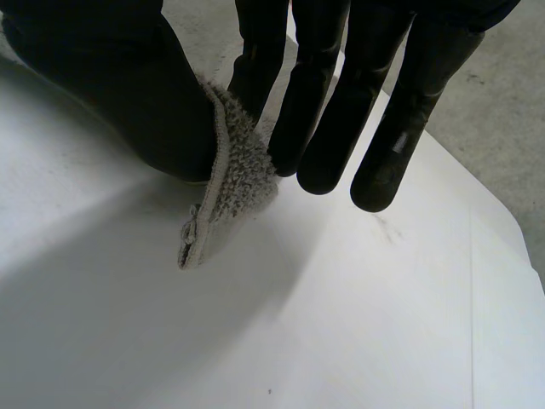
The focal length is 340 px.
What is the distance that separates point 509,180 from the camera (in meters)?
0.574

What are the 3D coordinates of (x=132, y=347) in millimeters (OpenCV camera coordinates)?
(-53, 56, 129)

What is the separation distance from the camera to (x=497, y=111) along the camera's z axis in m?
0.541

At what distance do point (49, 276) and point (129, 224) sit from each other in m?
0.041

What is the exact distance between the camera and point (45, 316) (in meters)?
0.120

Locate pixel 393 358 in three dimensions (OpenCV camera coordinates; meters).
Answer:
(0.076, 0.095, 0.203)

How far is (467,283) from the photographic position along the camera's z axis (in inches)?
12.31

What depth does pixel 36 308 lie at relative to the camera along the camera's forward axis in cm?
11.9

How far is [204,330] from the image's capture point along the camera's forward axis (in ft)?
0.490

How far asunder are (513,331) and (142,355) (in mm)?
330

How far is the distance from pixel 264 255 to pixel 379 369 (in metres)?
0.093

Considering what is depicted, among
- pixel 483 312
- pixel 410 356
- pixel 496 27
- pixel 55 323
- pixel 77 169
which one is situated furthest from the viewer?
pixel 496 27

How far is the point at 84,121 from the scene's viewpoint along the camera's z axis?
0.180 meters

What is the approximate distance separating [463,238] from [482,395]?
188 mm

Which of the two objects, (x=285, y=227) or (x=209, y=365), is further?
(x=285, y=227)

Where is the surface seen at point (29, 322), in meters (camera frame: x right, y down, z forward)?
(-0.084, 0.042, 0.116)

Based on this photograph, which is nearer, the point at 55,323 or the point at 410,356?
the point at 55,323

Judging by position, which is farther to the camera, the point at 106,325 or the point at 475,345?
the point at 475,345

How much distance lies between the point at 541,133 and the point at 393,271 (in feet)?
1.512

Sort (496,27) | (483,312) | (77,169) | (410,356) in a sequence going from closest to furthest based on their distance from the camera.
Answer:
(77,169), (410,356), (483,312), (496,27)

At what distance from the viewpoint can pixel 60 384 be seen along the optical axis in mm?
111

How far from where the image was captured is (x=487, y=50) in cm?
51.6

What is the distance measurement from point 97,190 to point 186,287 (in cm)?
6.3
